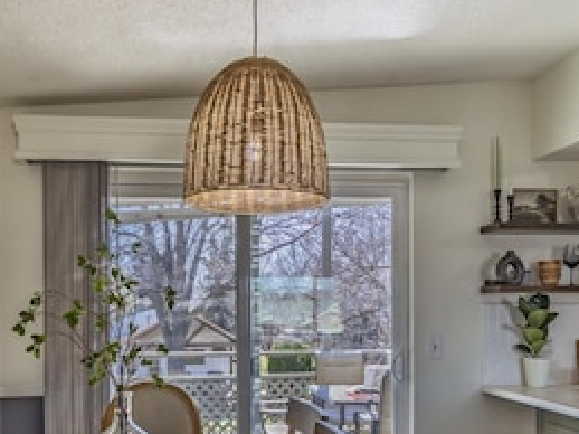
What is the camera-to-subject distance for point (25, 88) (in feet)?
10.5

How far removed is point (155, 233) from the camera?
11.3ft

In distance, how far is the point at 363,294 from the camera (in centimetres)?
359

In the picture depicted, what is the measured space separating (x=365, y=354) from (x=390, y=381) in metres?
0.20

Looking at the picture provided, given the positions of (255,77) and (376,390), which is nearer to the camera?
(255,77)

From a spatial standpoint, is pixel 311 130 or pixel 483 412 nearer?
pixel 311 130

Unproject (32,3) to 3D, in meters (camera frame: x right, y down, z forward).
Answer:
(-0.89, -0.72, 2.44)

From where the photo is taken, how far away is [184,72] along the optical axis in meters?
3.21

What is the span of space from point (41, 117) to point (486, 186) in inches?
90.5

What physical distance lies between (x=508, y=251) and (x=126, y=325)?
2044 millimetres

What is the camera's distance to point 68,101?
3.45 metres

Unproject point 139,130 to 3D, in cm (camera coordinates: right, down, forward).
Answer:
(-73, -40, 334)

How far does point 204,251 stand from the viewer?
3.49 m

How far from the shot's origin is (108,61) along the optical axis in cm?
300

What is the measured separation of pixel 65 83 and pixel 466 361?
8.01 ft

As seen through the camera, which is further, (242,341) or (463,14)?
(242,341)

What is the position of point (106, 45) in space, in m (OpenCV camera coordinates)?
(-0.75, -0.68, 2.84)

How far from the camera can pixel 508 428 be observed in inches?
140

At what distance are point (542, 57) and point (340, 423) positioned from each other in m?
2.09

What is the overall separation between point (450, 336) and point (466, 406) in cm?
38

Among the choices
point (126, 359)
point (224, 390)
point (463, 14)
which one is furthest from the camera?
point (224, 390)

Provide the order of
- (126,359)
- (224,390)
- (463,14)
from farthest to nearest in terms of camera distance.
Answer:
1. (224,390)
2. (463,14)
3. (126,359)

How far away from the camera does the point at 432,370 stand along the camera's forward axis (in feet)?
11.6
